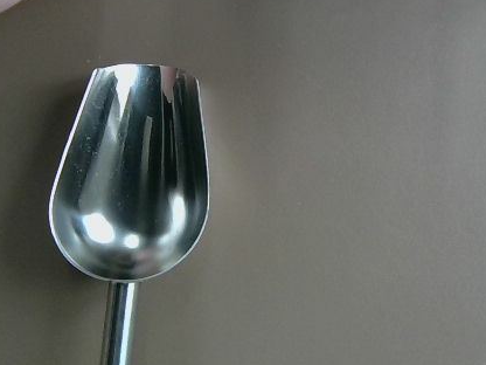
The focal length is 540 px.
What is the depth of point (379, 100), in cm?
38.8
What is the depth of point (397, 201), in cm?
38.6
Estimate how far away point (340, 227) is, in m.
0.384
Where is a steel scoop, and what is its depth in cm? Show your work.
Position in the image: (130, 183)
Edges: (51, 228), (170, 268)
Apparent size = √((170 − 51)² + (268 − 228)²) = 126 px
True size ≈ 7.8 cm
Distance = focal length × true size ÷ apparent size = 540 × 7.8 ÷ 126 = 33.4 cm
